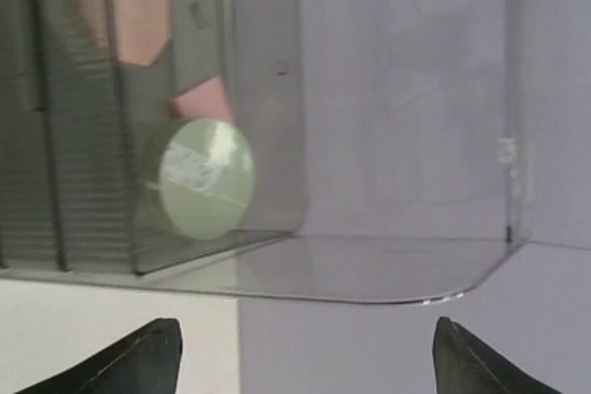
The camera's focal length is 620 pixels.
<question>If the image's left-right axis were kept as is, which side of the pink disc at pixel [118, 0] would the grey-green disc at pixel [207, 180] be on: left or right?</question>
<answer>right</answer>
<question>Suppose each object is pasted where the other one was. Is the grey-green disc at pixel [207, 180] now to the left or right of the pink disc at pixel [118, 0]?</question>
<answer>left</answer>
